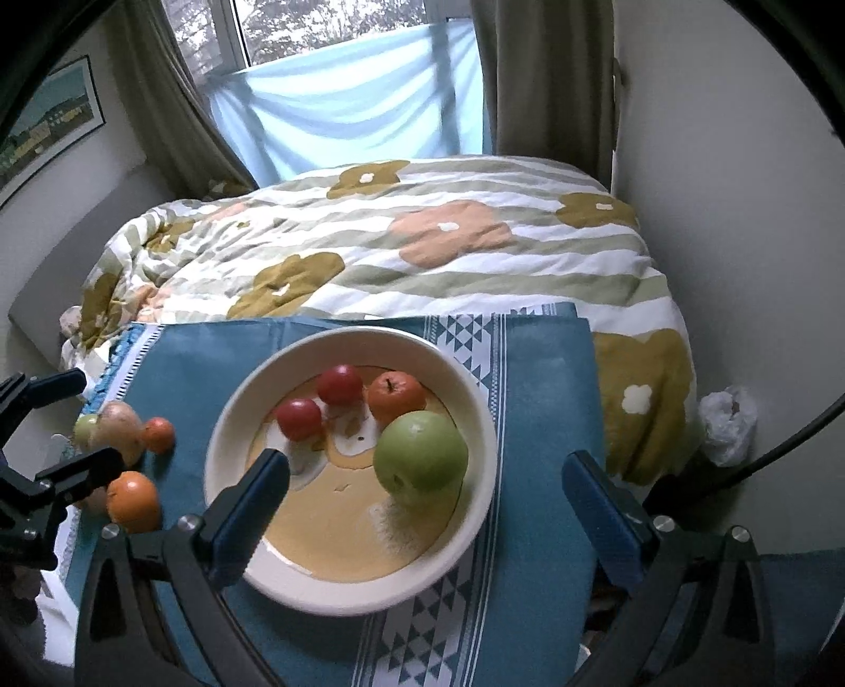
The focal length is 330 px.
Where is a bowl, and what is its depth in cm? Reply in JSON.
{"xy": [376, 346], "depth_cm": 24.5}
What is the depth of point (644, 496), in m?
0.391
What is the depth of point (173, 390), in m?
0.285
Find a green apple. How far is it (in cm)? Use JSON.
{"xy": [421, 456], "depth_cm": 16.0}
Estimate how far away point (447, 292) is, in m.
0.602
